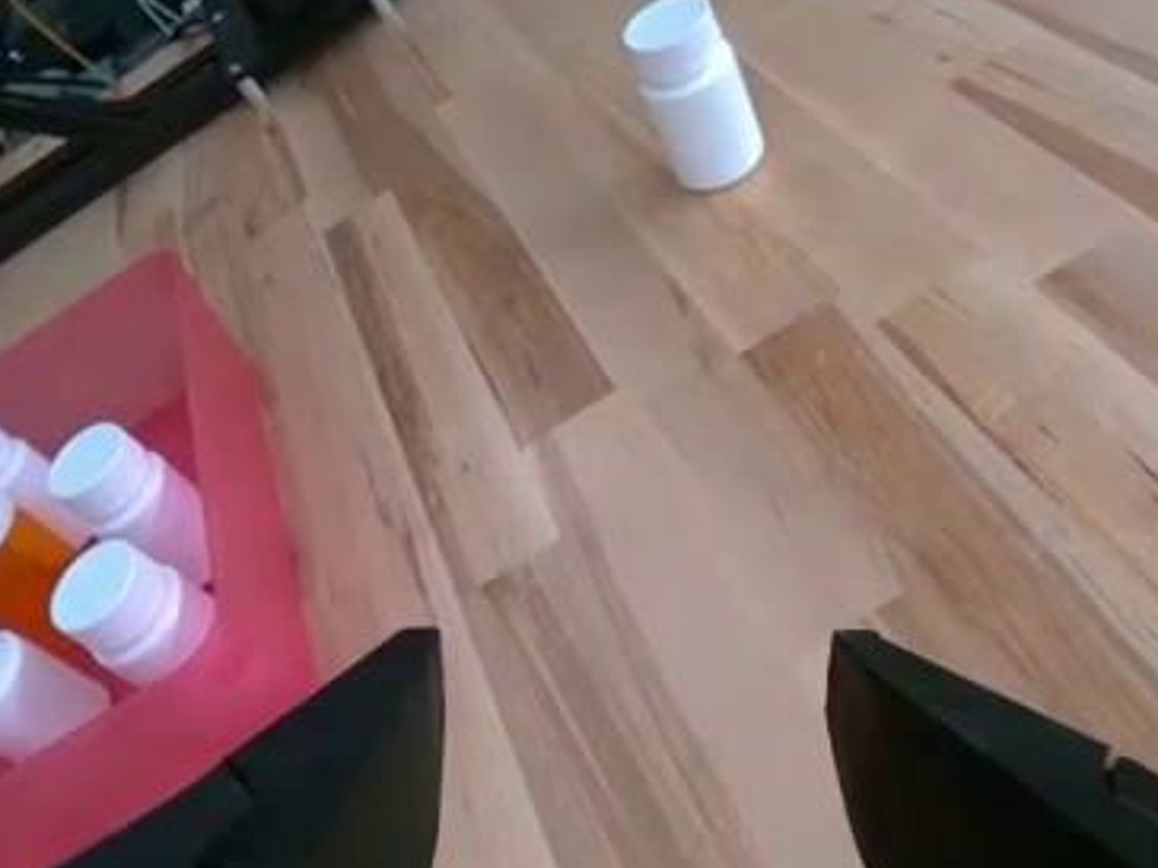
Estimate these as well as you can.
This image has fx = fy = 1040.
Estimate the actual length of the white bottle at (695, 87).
76 mm.
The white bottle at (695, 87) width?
38 mm.
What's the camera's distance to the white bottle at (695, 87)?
403 mm.
